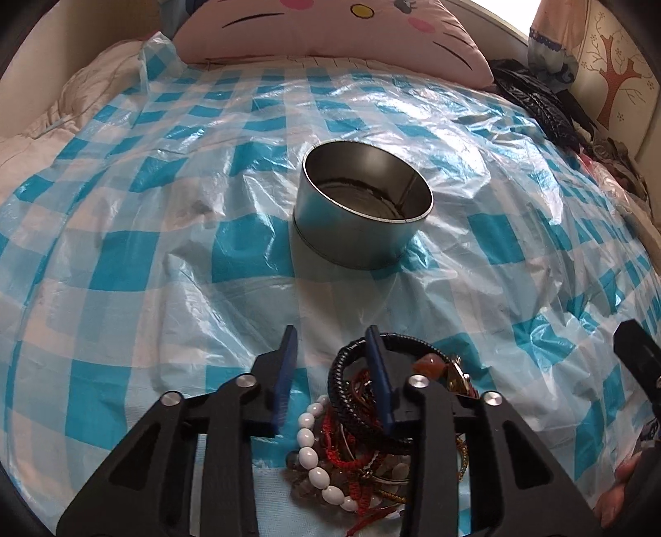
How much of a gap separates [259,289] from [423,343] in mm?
102

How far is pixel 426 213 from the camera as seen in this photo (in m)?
0.159

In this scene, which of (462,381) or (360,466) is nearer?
(360,466)

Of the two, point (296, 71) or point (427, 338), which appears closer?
point (427, 338)

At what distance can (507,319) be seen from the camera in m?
0.165

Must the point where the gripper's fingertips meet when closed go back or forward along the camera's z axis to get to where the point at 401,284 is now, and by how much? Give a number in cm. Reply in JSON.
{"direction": "forward", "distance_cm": 4.6}

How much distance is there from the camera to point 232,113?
1.092ft

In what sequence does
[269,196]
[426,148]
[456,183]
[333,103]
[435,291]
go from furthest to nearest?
[333,103] → [426,148] → [456,183] → [269,196] → [435,291]

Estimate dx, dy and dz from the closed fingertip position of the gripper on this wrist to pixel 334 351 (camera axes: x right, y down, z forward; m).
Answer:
(0.004, 0.011, 0.008)

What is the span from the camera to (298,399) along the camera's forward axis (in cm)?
12.1

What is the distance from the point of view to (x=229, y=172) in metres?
0.211

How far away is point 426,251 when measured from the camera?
0.199m

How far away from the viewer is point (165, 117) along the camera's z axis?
0.309 m

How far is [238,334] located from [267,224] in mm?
85

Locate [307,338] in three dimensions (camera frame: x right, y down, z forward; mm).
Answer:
(-12, 39, 140)

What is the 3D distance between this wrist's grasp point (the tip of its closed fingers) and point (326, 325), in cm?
1.7

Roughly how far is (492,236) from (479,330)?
0.343 ft

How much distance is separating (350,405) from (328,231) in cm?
10.5

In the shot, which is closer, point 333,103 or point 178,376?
point 178,376

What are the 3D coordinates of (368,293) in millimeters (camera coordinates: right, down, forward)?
(27, 16, 168)

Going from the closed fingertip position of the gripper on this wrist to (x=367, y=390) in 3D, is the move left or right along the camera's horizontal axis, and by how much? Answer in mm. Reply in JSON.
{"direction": "right", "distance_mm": 18}

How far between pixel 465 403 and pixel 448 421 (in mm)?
20

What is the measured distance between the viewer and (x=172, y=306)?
0.137 meters

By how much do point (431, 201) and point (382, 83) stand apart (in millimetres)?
518

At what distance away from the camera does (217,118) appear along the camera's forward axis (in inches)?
12.35

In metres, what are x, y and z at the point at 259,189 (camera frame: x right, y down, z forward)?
(-0.058, -0.067, 0.202)

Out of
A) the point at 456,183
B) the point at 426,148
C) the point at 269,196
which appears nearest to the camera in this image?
the point at 269,196
